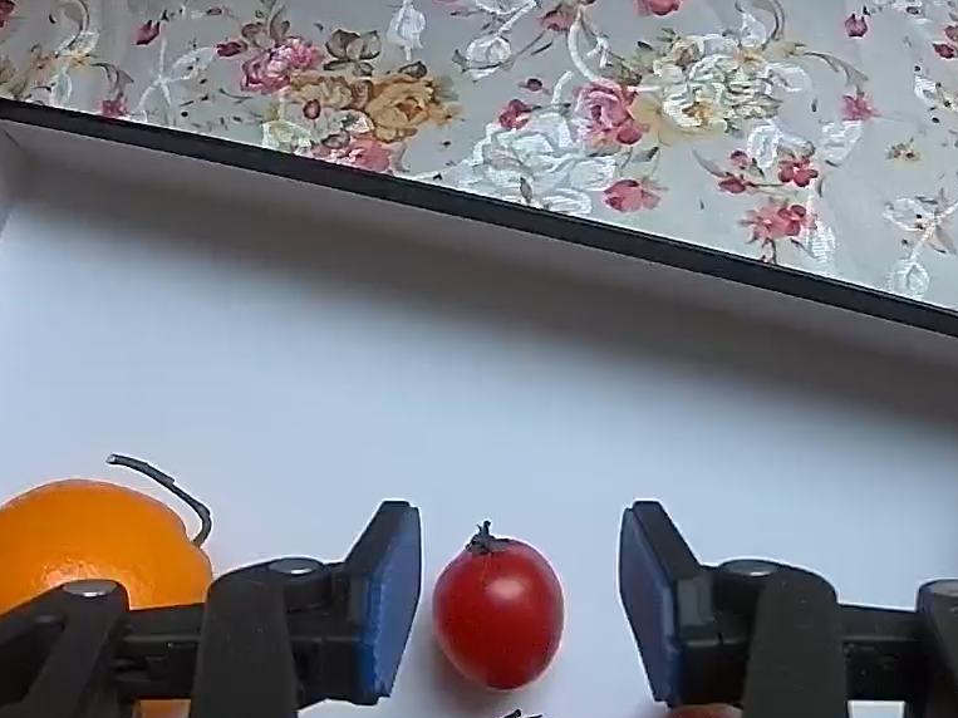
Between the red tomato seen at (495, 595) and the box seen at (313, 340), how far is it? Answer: About 92mm.
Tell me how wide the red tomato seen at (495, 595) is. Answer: Around 32mm across.
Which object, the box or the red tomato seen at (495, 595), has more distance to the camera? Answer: The box, by depth.
